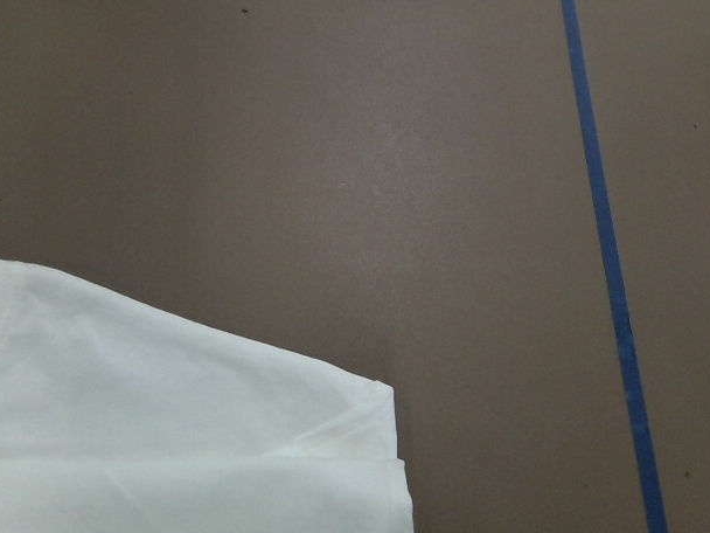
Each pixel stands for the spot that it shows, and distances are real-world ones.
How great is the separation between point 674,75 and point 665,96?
0.070ft

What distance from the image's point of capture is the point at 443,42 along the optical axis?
343mm

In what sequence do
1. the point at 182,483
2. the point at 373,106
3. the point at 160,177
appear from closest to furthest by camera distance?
the point at 182,483 < the point at 160,177 < the point at 373,106

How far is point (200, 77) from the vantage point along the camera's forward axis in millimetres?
309

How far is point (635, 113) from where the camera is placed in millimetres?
345

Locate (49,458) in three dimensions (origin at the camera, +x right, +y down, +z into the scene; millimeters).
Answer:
(-131, 82, 230)

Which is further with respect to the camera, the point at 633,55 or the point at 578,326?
the point at 633,55

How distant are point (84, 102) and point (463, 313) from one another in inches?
9.23

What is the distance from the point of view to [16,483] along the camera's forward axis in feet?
0.74

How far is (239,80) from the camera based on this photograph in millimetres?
312

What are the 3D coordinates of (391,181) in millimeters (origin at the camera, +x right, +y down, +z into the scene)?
(21, -48, 304)

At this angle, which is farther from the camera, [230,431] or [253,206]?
[253,206]

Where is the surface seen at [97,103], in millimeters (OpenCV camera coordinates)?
(-141, -90, 294)

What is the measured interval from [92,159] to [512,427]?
25.4 centimetres

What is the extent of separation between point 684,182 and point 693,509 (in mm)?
186

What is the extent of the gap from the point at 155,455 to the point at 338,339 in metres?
0.10

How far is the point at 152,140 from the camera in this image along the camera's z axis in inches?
11.45

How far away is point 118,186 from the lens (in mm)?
279

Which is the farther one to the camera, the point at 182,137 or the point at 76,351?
the point at 182,137

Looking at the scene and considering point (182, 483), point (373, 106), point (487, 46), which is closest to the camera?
point (182, 483)

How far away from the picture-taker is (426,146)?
315mm

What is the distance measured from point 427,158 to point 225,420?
17.9 cm

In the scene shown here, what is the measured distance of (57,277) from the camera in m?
0.26
